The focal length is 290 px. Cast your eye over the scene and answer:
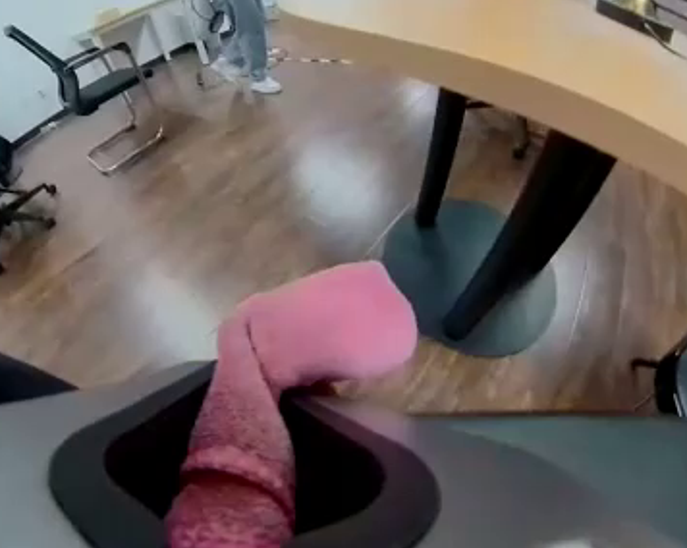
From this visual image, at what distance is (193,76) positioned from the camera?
199.1 centimetres

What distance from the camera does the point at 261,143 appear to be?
1327mm

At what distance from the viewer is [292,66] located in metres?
1.929

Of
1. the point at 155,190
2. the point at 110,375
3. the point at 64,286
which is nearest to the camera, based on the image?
the point at 110,375

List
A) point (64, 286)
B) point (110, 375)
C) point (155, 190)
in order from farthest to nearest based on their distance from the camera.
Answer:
point (155, 190) → point (64, 286) → point (110, 375)

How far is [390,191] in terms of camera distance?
1.127 meters

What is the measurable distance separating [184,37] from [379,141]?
3.233 metres

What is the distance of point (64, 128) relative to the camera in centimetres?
167.8

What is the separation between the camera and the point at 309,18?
0.202 m

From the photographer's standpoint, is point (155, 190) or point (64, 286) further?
point (155, 190)

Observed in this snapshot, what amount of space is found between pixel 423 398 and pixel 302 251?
22.06 inches

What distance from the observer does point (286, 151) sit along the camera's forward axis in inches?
50.41

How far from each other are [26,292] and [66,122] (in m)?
2.288

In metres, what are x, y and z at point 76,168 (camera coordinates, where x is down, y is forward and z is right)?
(-0.653, 1.285, -1.715)

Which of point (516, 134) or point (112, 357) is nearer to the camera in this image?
point (112, 357)

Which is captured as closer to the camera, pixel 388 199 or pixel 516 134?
pixel 388 199

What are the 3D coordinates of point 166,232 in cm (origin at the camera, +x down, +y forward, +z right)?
(-15.2, 100.7, -69.6)

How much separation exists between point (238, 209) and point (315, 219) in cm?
31.7

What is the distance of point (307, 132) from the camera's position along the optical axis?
1.369 meters

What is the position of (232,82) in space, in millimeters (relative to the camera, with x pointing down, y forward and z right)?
(-1483, 1822, -783)

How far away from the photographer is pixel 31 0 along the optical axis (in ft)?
2.969

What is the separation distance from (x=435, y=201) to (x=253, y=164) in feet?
2.655

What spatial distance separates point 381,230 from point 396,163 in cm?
38.9
